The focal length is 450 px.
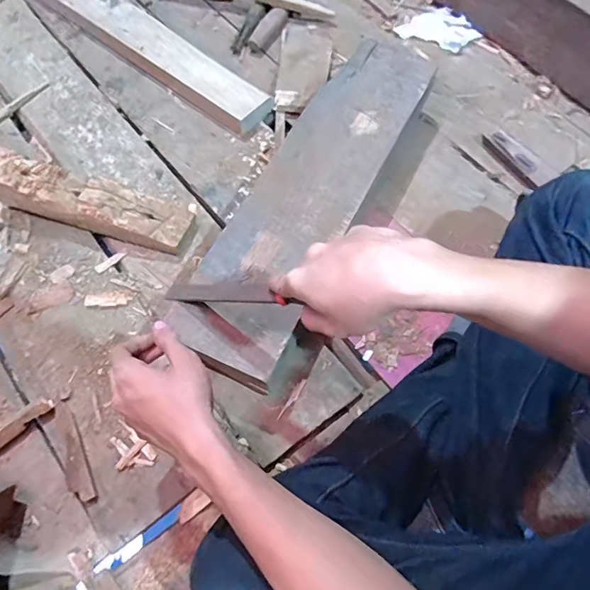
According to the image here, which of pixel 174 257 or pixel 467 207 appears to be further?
pixel 467 207

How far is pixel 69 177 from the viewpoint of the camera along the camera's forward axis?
664 millimetres

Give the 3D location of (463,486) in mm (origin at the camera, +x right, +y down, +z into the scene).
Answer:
(166, 190, 449)

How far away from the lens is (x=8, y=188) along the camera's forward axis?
2.104 ft

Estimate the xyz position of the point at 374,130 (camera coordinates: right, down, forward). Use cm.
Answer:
(11.7, -24.2, 66.6)

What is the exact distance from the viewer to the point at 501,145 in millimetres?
754

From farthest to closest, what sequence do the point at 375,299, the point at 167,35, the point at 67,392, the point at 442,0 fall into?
the point at 442,0, the point at 167,35, the point at 67,392, the point at 375,299

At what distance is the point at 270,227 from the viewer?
1.945ft

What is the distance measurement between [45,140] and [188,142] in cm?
24.3

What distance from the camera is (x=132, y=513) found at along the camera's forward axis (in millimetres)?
527

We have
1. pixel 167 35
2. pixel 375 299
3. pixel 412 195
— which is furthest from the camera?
pixel 167 35

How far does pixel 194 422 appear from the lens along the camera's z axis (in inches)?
13.80

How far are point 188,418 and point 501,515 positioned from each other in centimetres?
31.5

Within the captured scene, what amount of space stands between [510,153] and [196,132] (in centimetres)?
52.9

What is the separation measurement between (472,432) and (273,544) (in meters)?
0.253

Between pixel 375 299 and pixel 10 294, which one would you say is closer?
pixel 375 299

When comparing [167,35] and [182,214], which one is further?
[167,35]

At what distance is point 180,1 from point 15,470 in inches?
36.55

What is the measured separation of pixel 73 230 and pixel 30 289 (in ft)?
0.366

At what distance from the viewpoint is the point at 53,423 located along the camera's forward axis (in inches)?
22.37

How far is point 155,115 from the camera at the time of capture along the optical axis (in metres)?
0.799

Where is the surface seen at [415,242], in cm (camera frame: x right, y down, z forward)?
(8.2, -3.5, 30.7)

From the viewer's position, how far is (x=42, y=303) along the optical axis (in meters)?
0.640
